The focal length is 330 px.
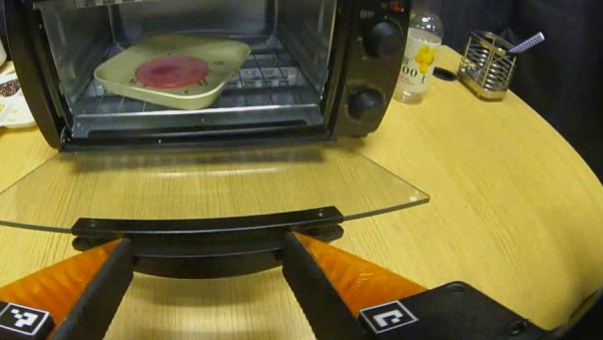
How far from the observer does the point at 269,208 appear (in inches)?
10.45

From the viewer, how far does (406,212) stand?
0.281 m

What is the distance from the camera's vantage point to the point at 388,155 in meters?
0.338

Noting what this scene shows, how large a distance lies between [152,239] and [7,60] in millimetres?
609

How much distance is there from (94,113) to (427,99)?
1.426 feet

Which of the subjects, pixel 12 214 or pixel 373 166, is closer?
pixel 12 214

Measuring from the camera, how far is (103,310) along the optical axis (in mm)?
96

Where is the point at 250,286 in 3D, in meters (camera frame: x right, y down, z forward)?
(-0.029, 0.094, 0.211)

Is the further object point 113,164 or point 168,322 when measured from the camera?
point 113,164

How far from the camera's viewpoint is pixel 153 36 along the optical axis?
1.125ft

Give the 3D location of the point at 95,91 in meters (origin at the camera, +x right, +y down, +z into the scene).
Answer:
(-0.202, -0.083, 0.259)

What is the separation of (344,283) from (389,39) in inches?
8.17

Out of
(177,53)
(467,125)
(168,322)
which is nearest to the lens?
(168,322)

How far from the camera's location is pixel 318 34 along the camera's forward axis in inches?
10.61

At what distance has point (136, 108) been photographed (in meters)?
0.264

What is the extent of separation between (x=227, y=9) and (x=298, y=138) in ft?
0.861

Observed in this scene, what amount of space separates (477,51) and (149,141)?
1.694 ft

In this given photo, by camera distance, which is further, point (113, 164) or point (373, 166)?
point (373, 166)

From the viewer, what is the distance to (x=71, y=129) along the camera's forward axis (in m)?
0.234

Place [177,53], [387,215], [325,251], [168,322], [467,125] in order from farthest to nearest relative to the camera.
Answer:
[467,125]
[177,53]
[387,215]
[168,322]
[325,251]

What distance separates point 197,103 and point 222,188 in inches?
3.47

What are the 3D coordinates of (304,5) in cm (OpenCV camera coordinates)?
(1.2, -18.7, 28.9)

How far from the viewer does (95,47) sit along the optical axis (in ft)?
0.907
